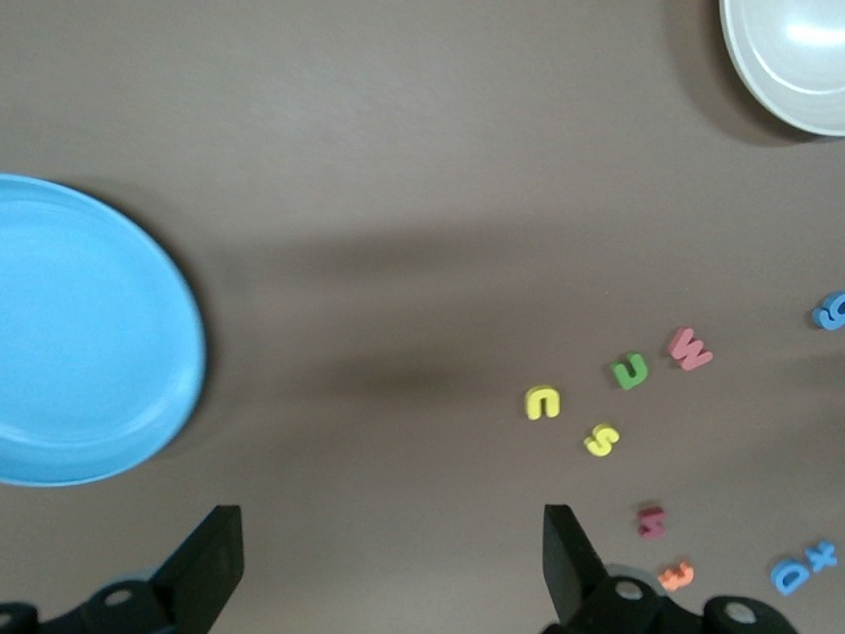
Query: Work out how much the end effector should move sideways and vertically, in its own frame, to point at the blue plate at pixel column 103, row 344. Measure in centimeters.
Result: It's 20.0 centimeters to the left and 3.4 centimeters up.
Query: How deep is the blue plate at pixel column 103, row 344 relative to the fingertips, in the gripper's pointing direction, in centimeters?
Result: 16.9 centimeters ahead.
